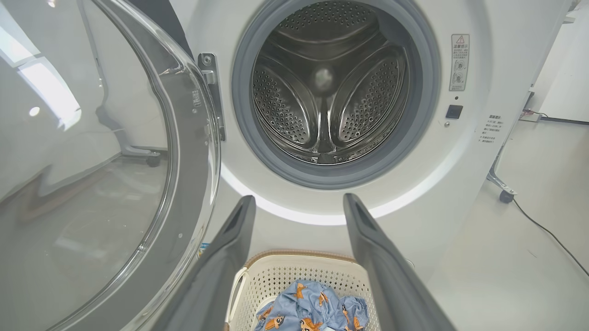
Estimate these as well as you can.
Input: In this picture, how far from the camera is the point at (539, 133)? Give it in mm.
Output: 2056 millimetres.
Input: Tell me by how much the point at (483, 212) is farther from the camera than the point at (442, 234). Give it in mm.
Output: 442 millimetres.
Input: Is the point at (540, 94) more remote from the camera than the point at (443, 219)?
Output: Yes.
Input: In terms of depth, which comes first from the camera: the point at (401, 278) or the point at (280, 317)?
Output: The point at (401, 278).
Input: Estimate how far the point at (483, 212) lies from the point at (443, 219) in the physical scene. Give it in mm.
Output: 672 millimetres.
